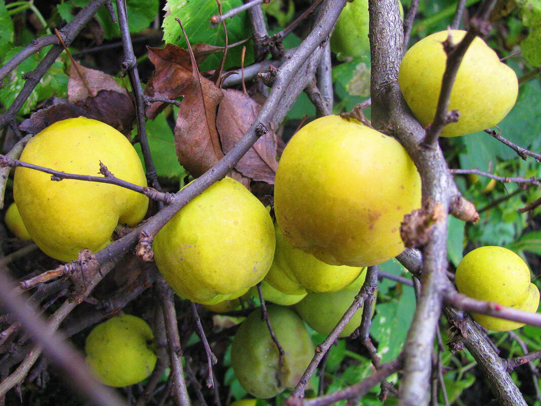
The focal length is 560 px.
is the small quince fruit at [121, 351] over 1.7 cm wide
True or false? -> True
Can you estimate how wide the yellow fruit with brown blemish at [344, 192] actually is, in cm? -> 4.9
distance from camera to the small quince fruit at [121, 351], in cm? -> 26.7
